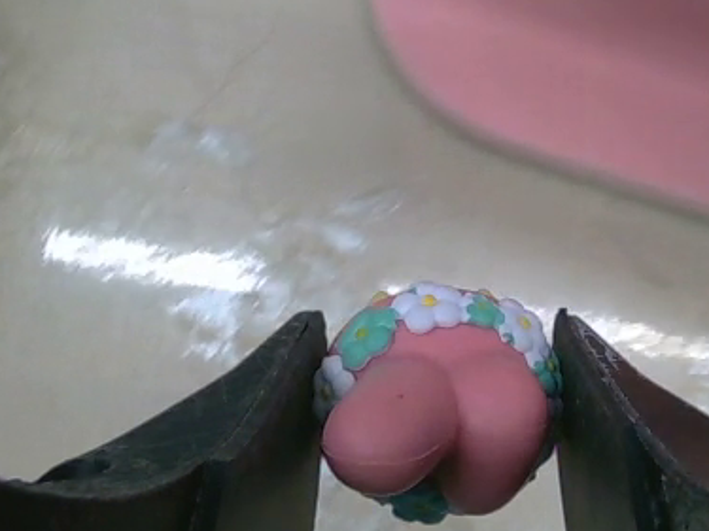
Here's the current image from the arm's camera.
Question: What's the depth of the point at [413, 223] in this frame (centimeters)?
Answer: Looks like 34.0 cm.

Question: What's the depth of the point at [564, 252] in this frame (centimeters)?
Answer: Looks like 33.2 cm.

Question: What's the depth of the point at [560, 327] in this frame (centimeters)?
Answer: Looks like 13.3 cm.

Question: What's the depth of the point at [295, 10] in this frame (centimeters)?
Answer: Looks like 36.0 cm.

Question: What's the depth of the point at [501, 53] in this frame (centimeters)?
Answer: Looks like 31.8 cm.

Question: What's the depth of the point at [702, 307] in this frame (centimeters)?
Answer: Looks like 32.3 cm.

